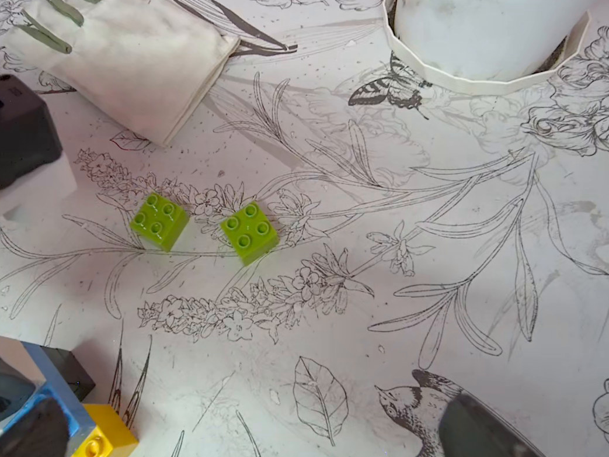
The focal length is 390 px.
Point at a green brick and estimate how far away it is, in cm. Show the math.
Pixel: (252, 236)
Edge pixels: (236, 213), (264, 253)
Size in the image = sqrt((264 - 236)^2 + (253 - 213)^2) = 49 px
Real size ≈ 3.5 cm
Depth = focal length * real size / size in the image = 390 * 3.5 / 49 = 27.9 cm
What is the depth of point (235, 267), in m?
0.296
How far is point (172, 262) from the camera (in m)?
0.303
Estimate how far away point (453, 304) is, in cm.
26.5
